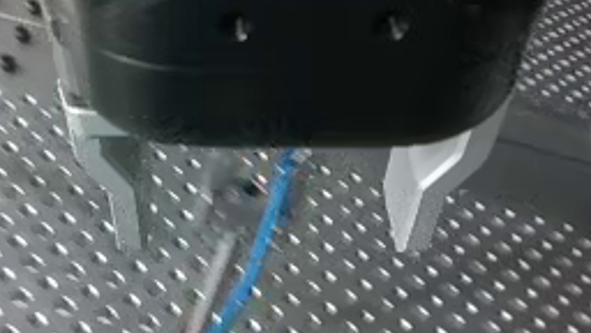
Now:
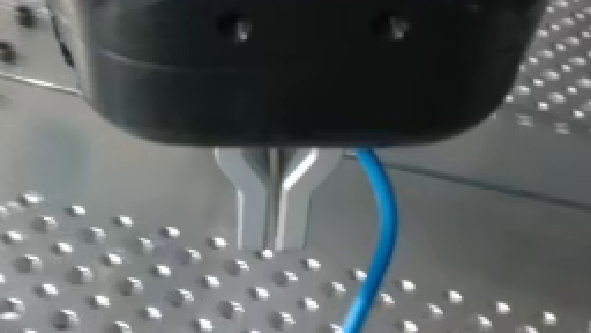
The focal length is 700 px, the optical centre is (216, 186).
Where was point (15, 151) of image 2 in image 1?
[51, 76]
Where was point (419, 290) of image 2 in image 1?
[335, 173]
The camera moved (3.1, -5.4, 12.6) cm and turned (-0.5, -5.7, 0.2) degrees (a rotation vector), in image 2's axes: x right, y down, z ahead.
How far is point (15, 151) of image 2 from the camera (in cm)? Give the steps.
Same point in image 1: (51, 76)
Lens distortion: small
Corrected for the turn = (51, 76) rotated by (0.5, 5.7, -0.2) degrees = (122, 72)
Disparity in x = 122 − 15 = 107 px
Pixels from centre = 122 − 216 = -94 px
Depth = (focal length × move right − pixels from centre × move ahead) / disparity = (700 × 3.1 − (-94) × 12.6) / 107 = (2170 − (-1184.4)) / 107 = 3354.4 / 107 = 31.3 cm
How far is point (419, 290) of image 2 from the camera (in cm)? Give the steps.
Same point in image 1: (335, 173)
Lens distortion: small
Corrected for the turn = (335, 173) rotated by (0.5, 5.7, -0.2) degrees = (408, 166)
Disparity in y = 166 − 290 = -124 px
Pixels from centre = 166 − 186 = -20 px
Depth = (focal length × move down − pixels from centre × move ahead) / disparity = (700 × (-5.4) − (-20) × 12.6) / (-124) = (-3780 − (-252)) / (-124) = -3528 / (-124) = 28.5 cm
